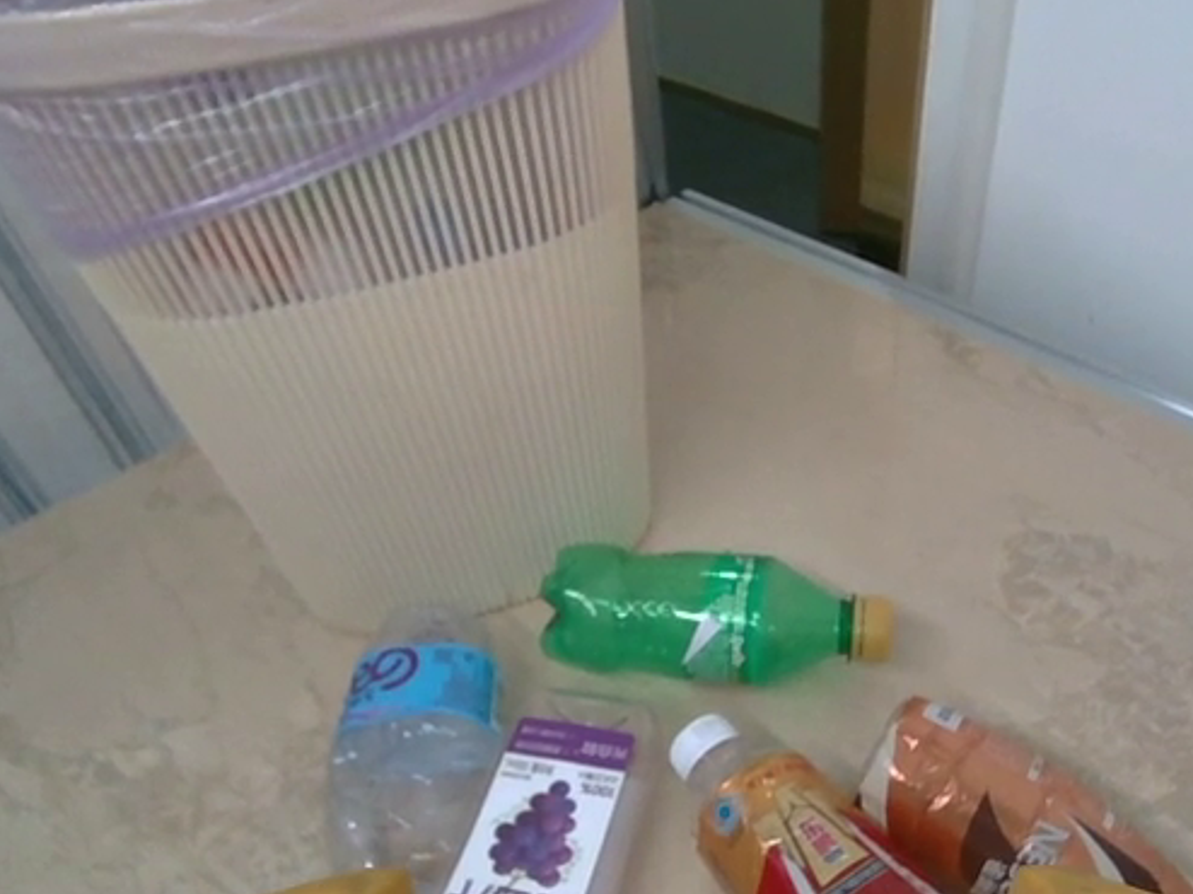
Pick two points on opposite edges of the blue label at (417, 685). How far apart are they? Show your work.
True span ≈ 6.3 cm
Endpoints: (352, 688), (497, 683)
Apparent span = √((497 - 352)² + (688 - 683)²) = 145 px
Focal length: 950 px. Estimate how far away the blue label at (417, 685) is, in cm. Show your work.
Distance from the camera = focal length × true span / apparent span = 950 × 6.3 / 145 = 41.3 cm
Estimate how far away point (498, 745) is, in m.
0.406
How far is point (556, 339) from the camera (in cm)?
40.0
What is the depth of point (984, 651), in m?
0.465
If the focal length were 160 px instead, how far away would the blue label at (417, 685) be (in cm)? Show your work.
Distance from the camera = focal length × true span / apparent span = 160 × 6.3 / 145 = 7.0 cm
